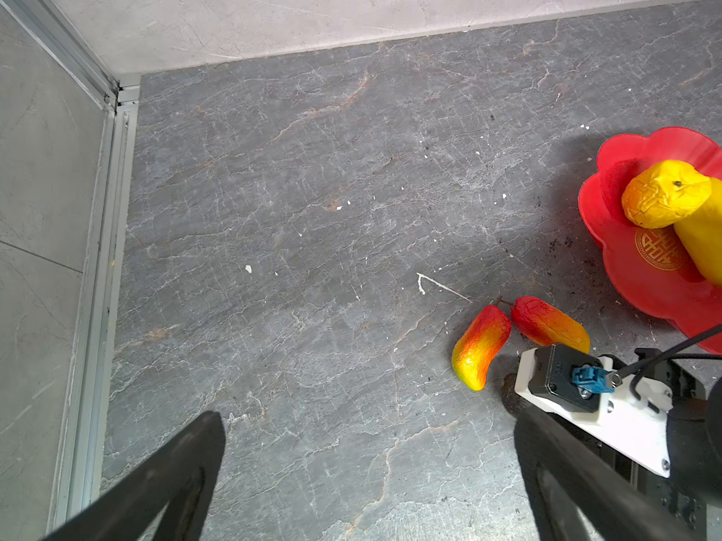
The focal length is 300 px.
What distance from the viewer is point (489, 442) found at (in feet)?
1.00

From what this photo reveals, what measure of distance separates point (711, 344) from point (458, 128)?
354 mm

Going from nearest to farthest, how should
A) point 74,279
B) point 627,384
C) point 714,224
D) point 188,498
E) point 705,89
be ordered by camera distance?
point 188,498 < point 627,384 < point 714,224 < point 74,279 < point 705,89

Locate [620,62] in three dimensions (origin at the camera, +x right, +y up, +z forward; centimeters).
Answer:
(41.0, 30.7, 45.5)

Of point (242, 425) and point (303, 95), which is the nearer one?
point (242, 425)

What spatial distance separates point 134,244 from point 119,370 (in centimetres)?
14.1

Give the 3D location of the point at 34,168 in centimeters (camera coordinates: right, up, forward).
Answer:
(-38.2, 11.2, 36.5)

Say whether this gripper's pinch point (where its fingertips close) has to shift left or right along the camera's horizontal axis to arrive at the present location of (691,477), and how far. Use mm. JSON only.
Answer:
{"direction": "right", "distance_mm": 191}

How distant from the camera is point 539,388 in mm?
207

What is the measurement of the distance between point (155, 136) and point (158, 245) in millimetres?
163

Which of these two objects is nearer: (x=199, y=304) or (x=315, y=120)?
(x=199, y=304)

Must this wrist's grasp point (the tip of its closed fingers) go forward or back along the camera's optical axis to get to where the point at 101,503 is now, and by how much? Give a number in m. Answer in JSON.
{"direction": "back", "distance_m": 0.031}

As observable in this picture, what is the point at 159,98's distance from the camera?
0.46 meters

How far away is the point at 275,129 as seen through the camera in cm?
43.2

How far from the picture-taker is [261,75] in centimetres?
46.4

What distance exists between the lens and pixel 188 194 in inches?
15.94

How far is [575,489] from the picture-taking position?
0.219 feet

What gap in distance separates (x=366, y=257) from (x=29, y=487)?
15.93 inches

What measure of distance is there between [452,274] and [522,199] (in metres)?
0.14

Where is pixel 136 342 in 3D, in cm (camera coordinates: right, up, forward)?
(-25.1, -7.5, 35.2)

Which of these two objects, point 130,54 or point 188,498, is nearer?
point 188,498

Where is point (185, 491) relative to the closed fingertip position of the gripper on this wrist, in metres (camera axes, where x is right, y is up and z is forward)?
(-0.050, -0.009, -0.009)

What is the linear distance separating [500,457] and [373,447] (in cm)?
12.5

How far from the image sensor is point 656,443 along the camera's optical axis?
0.615ft

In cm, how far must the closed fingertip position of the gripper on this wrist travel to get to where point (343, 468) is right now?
25.0

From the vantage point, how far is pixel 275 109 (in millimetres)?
443

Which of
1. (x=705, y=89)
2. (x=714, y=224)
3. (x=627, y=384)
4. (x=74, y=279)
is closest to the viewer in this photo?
(x=627, y=384)
